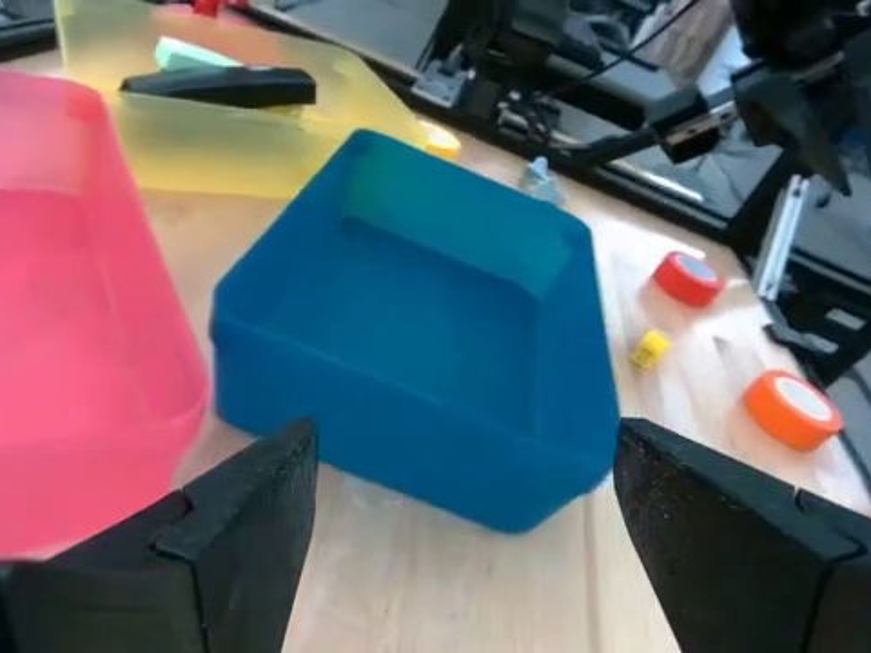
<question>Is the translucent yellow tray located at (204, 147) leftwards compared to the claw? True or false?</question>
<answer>True</answer>
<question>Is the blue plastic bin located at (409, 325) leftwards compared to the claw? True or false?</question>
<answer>True</answer>
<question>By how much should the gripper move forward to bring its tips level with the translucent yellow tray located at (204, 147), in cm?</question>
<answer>About 31.0cm</answer>
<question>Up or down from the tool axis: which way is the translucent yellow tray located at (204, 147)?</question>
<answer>Up</answer>
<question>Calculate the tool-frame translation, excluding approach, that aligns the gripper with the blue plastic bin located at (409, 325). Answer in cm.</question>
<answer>Left: 1.0cm and down: 7.1cm</answer>
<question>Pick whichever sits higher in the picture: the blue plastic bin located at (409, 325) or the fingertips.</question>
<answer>The blue plastic bin located at (409, 325)</answer>
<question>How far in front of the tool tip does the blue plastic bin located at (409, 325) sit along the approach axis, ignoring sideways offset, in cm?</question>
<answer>About 26.4cm</answer>
